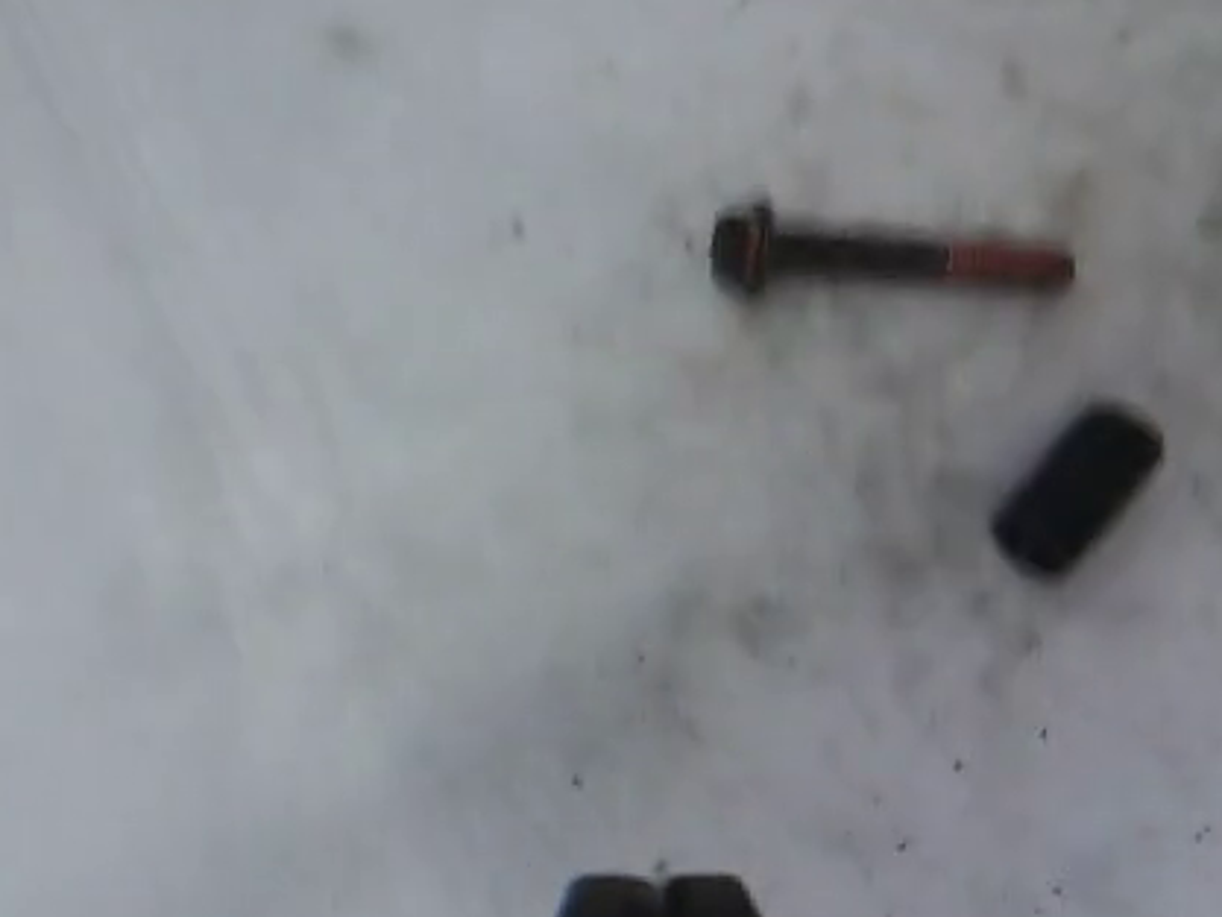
Guess the length of the sleeve at <1079, 490>.
1) 3.7 centimeters 2) 5.6 centimeters
Answer: 1
Measure the width of the sleeve at <1079, 490> from the image.
Answer: 1.9 centimeters
From where this photo was taken, how far away is the sleeve at <1079, 490>?
1) 28.0 centimeters 2) 52.6 centimeters
Answer: 1
Looking at this photo, what's the depth of the bolt at <889, 256>?
1) 15.3 centimeters 2) 29.4 centimeters
Answer: 2
